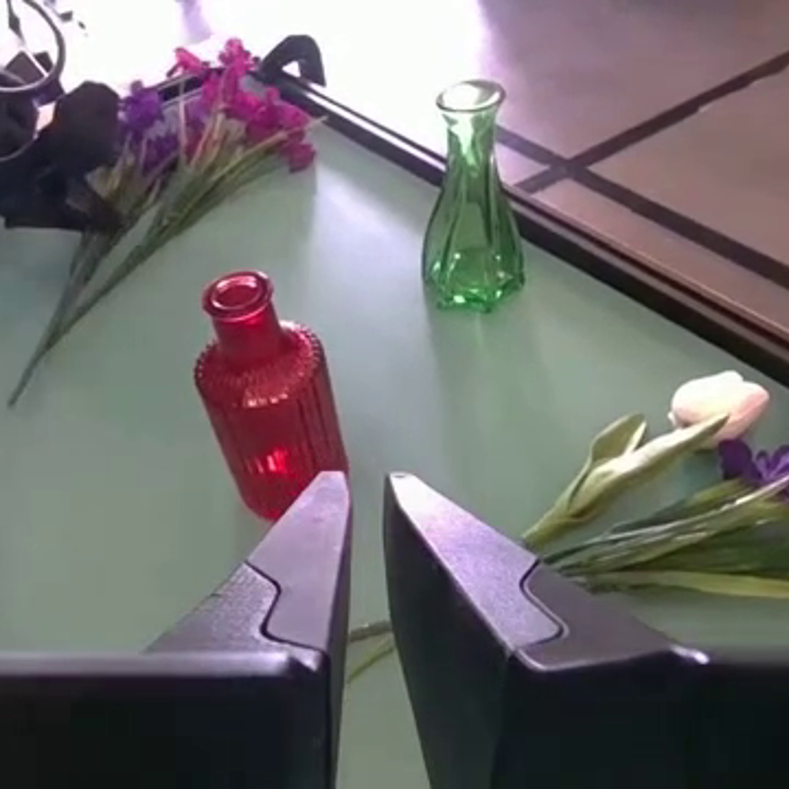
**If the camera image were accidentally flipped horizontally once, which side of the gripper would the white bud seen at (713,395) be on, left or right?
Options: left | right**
left

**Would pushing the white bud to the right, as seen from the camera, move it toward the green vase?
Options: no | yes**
no

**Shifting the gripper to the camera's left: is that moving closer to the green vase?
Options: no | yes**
no

